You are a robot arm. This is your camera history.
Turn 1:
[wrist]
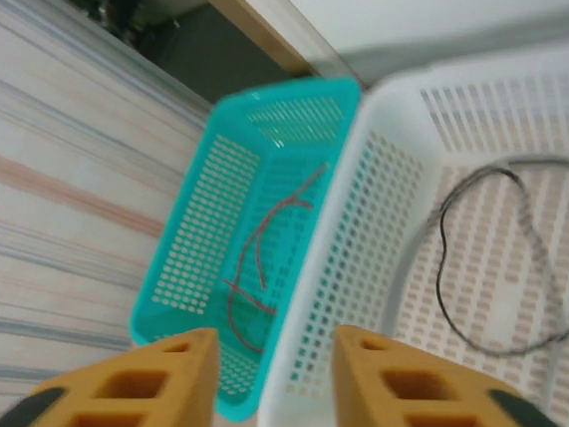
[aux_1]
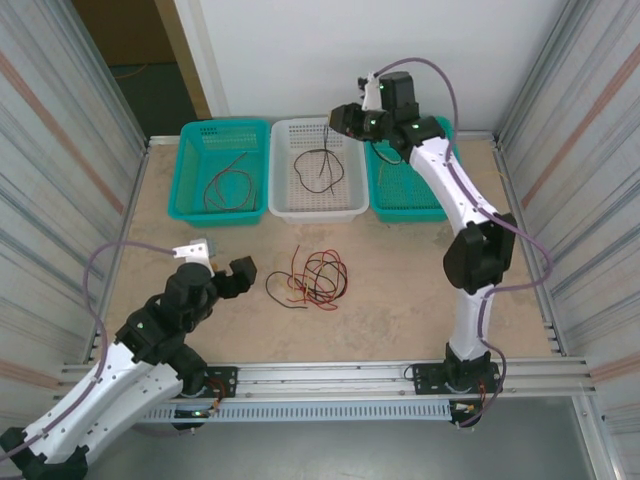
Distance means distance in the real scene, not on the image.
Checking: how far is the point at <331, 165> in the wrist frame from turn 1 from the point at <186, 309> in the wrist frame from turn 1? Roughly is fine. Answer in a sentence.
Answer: As the crow flies, the point at <331, 165> in the wrist frame from turn 1 to the point at <186, 309> in the wrist frame from turn 1 is 311 mm.
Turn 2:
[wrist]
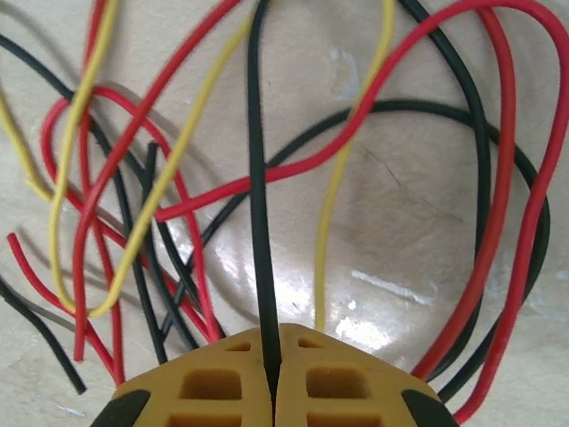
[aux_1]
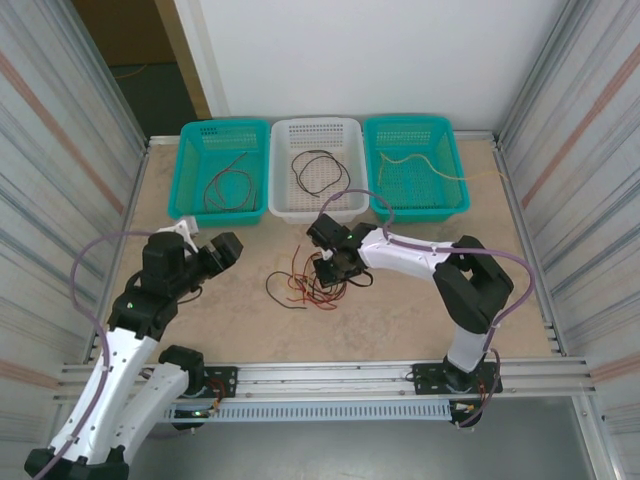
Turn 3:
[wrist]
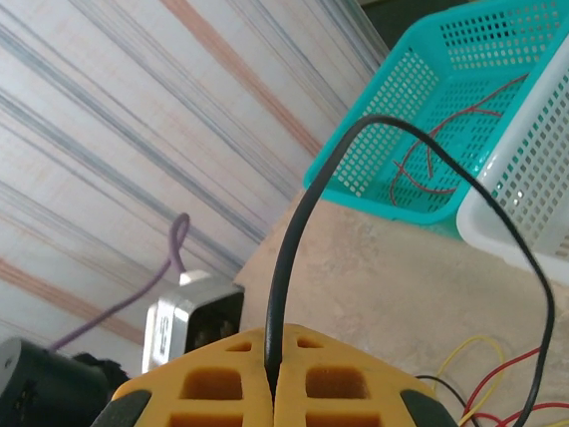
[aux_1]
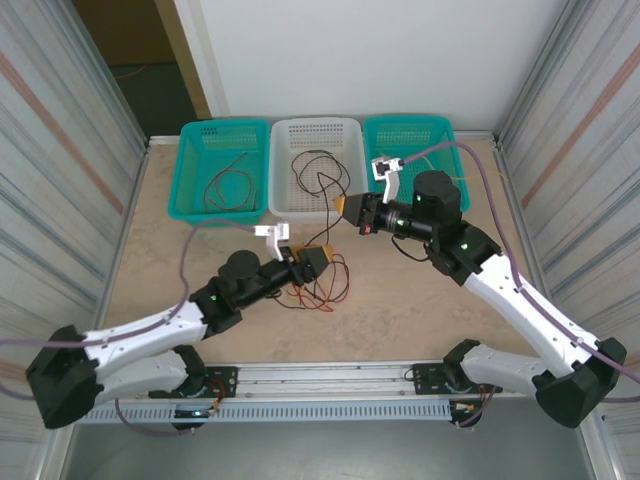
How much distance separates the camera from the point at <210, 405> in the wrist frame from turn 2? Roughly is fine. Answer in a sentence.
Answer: Seen from the camera, the point at <210, 405> in the wrist frame from turn 2 lies at a depth of 61 mm.
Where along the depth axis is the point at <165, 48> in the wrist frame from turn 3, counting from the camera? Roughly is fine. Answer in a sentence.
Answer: The distance between the lens and the point at <165, 48> in the wrist frame from turn 3 is 658 mm.
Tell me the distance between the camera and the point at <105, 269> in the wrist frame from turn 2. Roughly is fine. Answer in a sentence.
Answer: Relative to the camera, the point at <105, 269> in the wrist frame from turn 2 sits at a depth of 137 mm.
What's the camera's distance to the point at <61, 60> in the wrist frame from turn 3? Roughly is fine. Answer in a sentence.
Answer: The point at <61, 60> in the wrist frame from turn 3 lies at roughly 588 mm from the camera.
